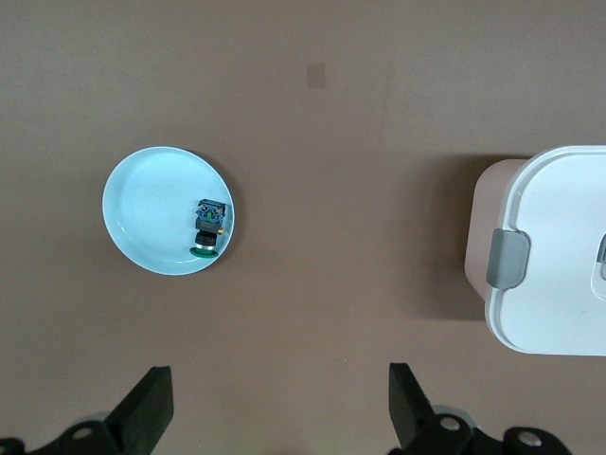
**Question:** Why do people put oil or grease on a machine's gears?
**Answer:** Oil or grease reduces friction and wear between the moving teeth.

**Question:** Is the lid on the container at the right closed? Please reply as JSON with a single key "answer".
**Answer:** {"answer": "yes"}

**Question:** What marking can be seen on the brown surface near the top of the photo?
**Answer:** A small, faint brown square

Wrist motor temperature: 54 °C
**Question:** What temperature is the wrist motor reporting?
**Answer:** The wrist motor is reporting 54 °C.

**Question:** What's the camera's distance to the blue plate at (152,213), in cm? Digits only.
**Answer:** 53.2

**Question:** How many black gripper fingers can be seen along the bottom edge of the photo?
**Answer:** There are two black gripper fingers.

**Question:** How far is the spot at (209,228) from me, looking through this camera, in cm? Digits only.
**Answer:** 51.0

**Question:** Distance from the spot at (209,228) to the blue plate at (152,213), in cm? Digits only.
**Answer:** 9.4

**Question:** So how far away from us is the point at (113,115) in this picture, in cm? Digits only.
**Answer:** 49.7

